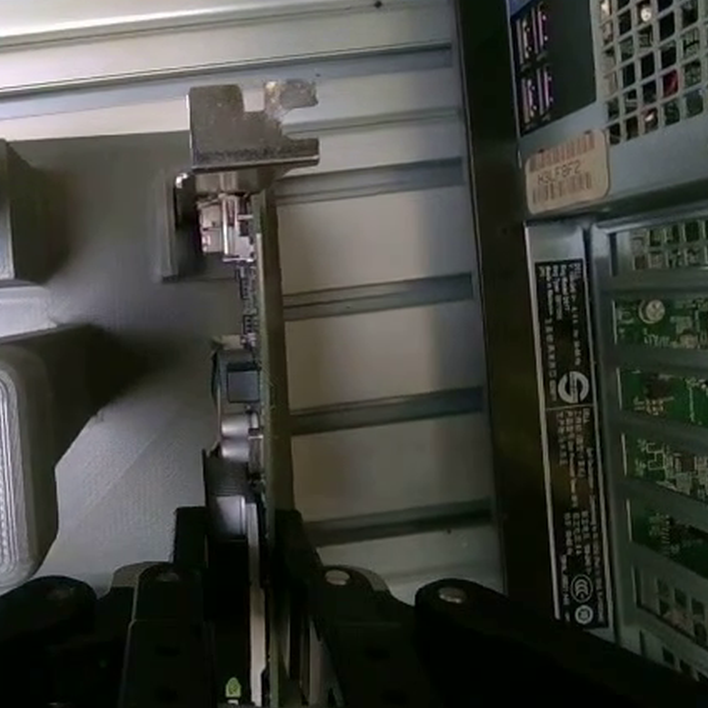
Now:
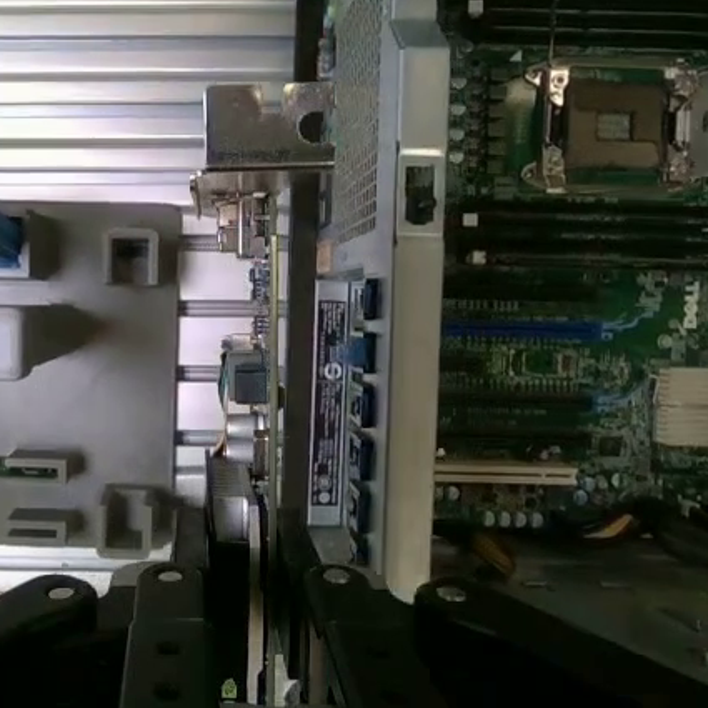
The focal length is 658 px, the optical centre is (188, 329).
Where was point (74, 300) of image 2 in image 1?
[100, 316]
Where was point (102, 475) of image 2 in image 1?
hidden
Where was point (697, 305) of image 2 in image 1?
out of view
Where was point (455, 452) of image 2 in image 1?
out of view
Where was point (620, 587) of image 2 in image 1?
out of view
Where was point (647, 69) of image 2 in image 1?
out of view
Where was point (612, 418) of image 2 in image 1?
out of view
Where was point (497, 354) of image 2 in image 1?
out of view
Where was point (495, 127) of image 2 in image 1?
out of view
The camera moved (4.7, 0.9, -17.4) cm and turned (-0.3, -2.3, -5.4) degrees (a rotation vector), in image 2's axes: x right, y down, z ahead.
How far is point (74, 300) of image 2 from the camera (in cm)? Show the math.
Match in image 1: (100, 316)
Lens distortion: small
Without the rotation = (100, 316) rotated by (0.3, 2.3, 5.4) degrees = (128, 306)
Parallax in x = 128 − 74 = 54 px
Pixels from centre = 128 − 188 = -60 px
Depth = (focal length × move right − pixels from centre × move ahead) / parallax = (658 × 4.7 − (-60) × (-17.4)) / 54 = (3092.6 − 1044) / 54 = 2048.6 / 54 = 37.9 cm
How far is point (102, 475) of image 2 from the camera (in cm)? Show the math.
Match in image 1: hidden, so can't triangulate
Depth ≈ 39.2 cm
